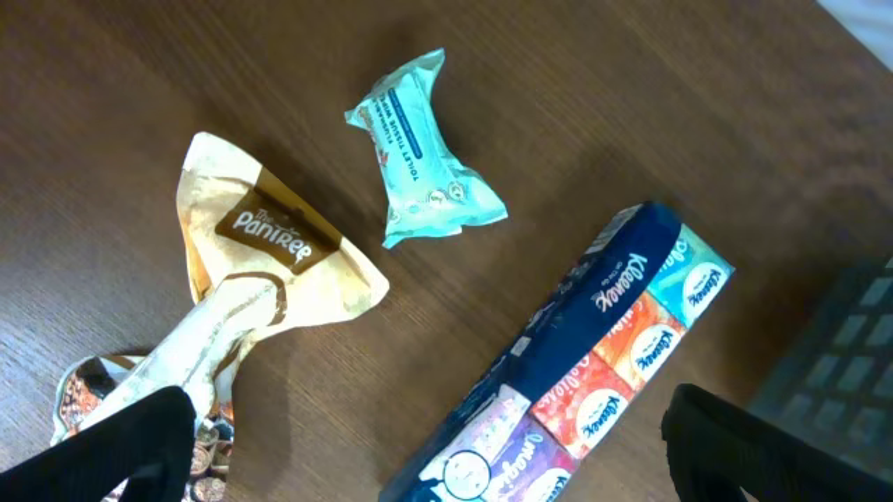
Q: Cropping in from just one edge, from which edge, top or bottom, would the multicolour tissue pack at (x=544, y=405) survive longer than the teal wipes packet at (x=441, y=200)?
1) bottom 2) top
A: 2
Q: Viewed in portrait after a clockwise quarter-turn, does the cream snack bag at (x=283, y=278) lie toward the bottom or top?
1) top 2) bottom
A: 1
